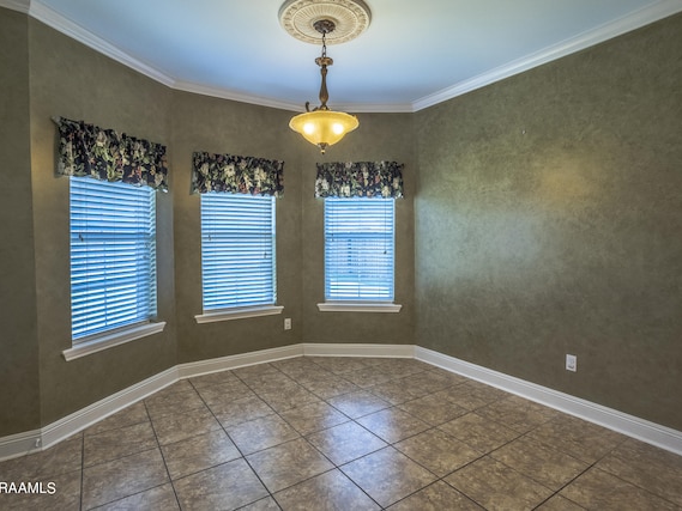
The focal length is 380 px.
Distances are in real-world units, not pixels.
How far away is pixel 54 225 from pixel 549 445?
11.7 ft

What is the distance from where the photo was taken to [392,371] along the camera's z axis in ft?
12.4

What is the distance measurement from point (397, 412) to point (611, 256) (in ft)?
6.25

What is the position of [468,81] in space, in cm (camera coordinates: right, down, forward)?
(118, -161, 351)

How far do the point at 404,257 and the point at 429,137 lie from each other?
131 cm

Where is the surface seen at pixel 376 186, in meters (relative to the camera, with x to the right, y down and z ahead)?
(0.38, -0.74, 4.03)

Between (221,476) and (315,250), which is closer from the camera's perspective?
(221,476)

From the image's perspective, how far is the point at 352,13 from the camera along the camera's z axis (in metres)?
2.32

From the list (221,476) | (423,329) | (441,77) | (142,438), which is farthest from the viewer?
(423,329)

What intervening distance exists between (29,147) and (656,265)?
404cm

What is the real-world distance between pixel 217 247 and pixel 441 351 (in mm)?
2532

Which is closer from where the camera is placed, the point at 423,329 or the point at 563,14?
the point at 563,14

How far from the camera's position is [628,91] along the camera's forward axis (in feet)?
8.40

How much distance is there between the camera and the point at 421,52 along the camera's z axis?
2.93 metres

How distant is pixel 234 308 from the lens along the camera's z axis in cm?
386

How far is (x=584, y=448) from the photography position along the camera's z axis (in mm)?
2440

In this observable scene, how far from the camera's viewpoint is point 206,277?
3.69m

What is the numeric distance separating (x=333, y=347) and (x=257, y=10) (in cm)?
324

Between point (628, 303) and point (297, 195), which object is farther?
point (297, 195)

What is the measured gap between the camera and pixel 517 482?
2.09 metres

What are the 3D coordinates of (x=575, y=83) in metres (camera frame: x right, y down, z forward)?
(1.74, -1.28, 2.83)

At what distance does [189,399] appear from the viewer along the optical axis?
3137mm

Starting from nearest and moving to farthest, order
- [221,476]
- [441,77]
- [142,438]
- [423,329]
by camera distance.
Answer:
[221,476] → [142,438] → [441,77] → [423,329]
